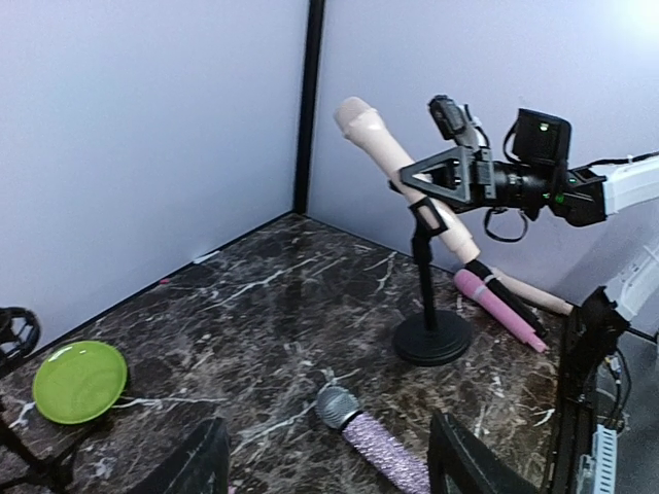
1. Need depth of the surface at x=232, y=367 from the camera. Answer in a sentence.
The camera sees the surface at x=232, y=367 at a depth of 47.7 cm.
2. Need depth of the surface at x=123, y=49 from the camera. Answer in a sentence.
The camera sees the surface at x=123, y=49 at a depth of 42.4 cm.
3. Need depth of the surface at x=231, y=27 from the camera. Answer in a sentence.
The camera sees the surface at x=231, y=27 at a depth of 57.6 cm.
